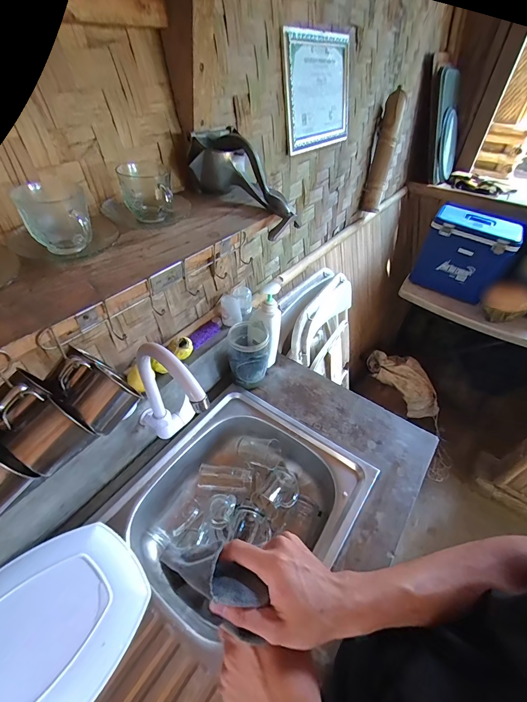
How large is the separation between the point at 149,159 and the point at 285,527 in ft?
2.523

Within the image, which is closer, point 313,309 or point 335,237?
point 313,309

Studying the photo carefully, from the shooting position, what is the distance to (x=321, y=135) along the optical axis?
39.07 inches

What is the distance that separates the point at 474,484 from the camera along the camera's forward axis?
152.5cm

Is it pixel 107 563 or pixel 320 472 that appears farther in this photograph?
pixel 320 472

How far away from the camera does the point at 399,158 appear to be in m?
1.608

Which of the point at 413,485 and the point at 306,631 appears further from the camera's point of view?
the point at 413,485

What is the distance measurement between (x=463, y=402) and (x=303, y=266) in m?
1.542

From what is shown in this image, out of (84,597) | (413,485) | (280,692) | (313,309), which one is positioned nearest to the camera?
(280,692)

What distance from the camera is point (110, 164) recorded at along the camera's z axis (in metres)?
0.531

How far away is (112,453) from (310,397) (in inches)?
18.43

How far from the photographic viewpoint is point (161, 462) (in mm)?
701

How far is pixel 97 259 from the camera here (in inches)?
17.60

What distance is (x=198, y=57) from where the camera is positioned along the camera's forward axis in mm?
539

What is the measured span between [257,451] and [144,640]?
39.4 centimetres

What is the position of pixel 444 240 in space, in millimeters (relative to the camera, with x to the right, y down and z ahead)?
(835, -511, 1486)

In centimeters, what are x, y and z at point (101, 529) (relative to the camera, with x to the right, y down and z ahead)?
(-29.3, 32.3, 58.1)

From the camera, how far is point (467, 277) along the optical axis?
4.985 feet

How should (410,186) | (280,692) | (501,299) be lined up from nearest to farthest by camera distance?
(280,692) < (501,299) < (410,186)

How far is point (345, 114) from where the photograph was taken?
42.61 inches

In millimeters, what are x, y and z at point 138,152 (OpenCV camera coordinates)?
(-218, -348, 563)

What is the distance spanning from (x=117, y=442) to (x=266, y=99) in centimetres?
86.2

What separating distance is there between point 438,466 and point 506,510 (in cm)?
30.4
